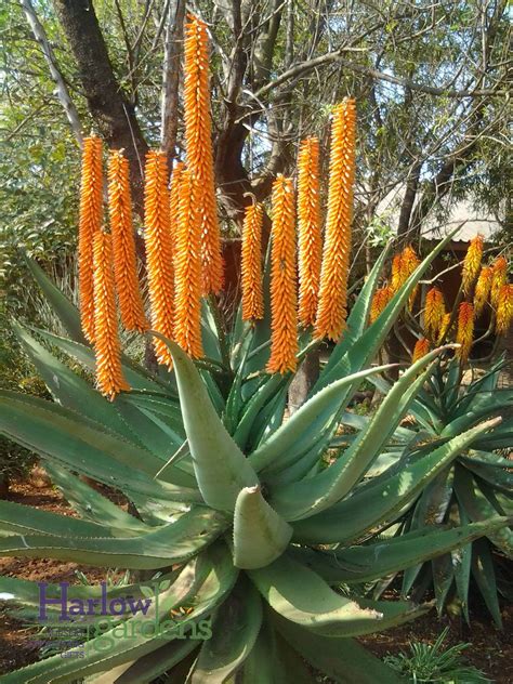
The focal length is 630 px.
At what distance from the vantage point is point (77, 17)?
371 cm

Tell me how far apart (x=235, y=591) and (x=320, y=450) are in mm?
513

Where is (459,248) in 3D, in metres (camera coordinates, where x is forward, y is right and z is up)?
(11.46, 3.67, 1.69)

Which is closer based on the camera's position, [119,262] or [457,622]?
[119,262]

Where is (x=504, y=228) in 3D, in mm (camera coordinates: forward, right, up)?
(8828, 3459, 1575)

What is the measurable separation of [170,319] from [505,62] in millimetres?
4642

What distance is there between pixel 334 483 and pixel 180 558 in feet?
1.70

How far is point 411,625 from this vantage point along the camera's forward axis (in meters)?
3.42

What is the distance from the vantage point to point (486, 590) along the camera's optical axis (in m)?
3.30

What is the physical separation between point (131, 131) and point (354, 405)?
17.3 ft

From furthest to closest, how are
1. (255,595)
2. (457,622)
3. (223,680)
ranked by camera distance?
(457,622)
(255,595)
(223,680)

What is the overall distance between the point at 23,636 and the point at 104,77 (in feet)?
10.1

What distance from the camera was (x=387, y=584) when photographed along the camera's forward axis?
132 inches

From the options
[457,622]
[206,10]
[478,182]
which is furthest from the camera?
[478,182]

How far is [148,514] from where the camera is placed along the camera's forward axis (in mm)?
2270

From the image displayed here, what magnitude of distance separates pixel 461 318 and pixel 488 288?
0.29 meters

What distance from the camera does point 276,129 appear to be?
20.1 feet

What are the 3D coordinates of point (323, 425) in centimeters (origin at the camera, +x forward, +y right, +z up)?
(204, 21, -27)

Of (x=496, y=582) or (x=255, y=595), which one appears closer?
(x=255, y=595)

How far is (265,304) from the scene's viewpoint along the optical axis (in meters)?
2.40

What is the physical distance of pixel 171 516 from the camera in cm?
215

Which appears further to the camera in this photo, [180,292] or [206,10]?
[206,10]

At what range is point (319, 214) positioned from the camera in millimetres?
1862
